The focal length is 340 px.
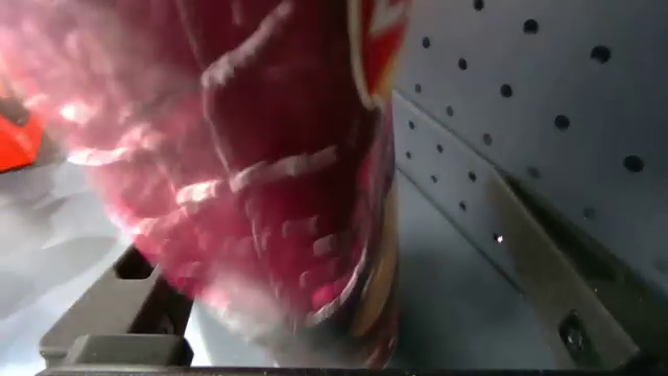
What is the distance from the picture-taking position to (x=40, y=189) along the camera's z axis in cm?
26.4

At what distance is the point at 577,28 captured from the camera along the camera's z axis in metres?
0.09

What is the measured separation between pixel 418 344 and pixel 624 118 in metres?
0.13

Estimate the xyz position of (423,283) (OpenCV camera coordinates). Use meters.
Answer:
(0.051, 0.053, 0.188)

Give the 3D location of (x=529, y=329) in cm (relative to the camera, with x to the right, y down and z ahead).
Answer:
(9.7, 7.0, 16.6)

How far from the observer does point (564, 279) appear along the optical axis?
0.265ft

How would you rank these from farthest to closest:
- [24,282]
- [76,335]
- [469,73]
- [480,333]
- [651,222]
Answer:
[24,282], [480,333], [469,73], [651,222], [76,335]

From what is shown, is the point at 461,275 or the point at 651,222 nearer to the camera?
the point at 651,222

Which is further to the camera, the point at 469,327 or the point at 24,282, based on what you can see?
the point at 24,282

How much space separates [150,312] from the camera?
7.3cm

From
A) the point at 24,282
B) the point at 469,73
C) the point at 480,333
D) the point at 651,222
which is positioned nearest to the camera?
the point at 651,222

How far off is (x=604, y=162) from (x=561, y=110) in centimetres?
2.1

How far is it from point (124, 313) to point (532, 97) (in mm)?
130

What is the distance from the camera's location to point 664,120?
8.8 centimetres

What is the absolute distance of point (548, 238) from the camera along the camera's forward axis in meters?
0.09

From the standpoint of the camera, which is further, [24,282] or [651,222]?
[24,282]

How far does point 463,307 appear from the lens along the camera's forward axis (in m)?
0.18

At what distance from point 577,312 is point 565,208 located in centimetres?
5.9

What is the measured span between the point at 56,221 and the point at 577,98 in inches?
12.13

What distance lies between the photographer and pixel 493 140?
13.5cm

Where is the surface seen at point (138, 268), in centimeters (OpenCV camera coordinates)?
(-4.6, 2.0, 8.2)

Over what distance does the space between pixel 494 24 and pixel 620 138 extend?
0.05 meters

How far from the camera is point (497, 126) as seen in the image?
0.13 metres
